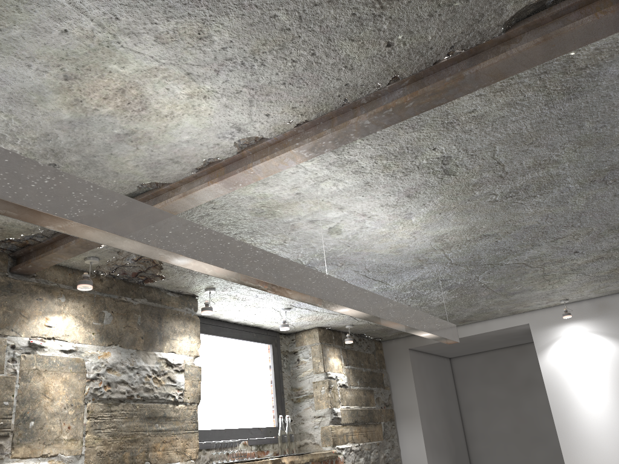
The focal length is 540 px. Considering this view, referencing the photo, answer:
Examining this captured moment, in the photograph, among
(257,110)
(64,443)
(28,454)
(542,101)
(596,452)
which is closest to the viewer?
(257,110)

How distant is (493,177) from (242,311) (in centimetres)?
239

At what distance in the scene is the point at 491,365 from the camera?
6678 mm

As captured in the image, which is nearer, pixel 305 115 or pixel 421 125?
pixel 305 115

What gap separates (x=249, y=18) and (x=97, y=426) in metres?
2.30

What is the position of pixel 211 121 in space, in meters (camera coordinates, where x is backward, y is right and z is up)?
(-1.79, -0.33, 0.37)

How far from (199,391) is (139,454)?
586mm

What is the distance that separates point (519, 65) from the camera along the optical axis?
1530 mm

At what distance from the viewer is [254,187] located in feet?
7.42

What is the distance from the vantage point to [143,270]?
313 cm

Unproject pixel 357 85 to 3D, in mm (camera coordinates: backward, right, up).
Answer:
(-1688, 151, 461)

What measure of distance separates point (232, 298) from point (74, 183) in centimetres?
267

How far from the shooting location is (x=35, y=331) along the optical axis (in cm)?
265

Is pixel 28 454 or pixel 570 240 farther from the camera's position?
pixel 570 240

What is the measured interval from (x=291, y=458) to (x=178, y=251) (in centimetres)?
307

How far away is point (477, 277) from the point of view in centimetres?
394

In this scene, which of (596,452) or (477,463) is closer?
(596,452)

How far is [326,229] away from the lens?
9.13 feet

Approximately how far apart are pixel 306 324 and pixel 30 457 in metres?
2.70

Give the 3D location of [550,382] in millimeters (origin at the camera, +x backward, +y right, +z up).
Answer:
(-5045, 2273, -1414)

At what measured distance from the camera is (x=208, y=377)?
13.5 feet

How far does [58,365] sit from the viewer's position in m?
2.69

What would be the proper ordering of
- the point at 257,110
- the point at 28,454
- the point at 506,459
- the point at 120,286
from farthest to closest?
the point at 506,459, the point at 120,286, the point at 28,454, the point at 257,110
